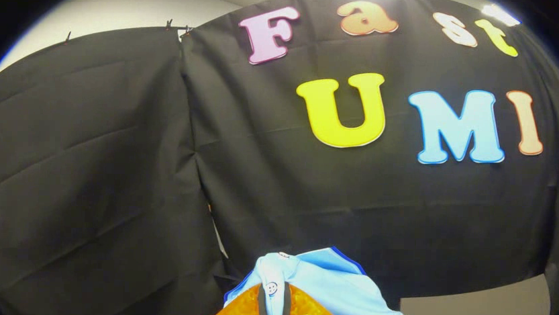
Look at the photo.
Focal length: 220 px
Query: At what distance from the camera does the point at (329, 232) appear, in centimetres? No need to be exact.
Result: roughly 84 centimeters
Query: At what distance from the camera does the point at (396, 217) appear, in centimetres? No need to be exact.
Result: roughly 74 centimeters
Query: At what distance from the camera does the point at (232, 106) appear, in centimetres? No need to be exact.
Result: roughly 90 centimeters
Query: At what distance from the camera does the point at (426, 164) appear, in centimetres? No need to be exact.
Result: roughly 69 centimeters
Query: At what distance from the camera does the point at (120, 146) appear, in centimetres? No need to be exact.
Result: roughly 67 centimeters
Query: At what distance from the camera does the point at (274, 178) appear, in centimetres? No need to be exact.
Result: roughly 90 centimeters
Query: How far apart are the point at (120, 146) and the point at (426, 164) in real space, point to point, in centimetres? No need to be exact.
Result: roughly 114 centimeters
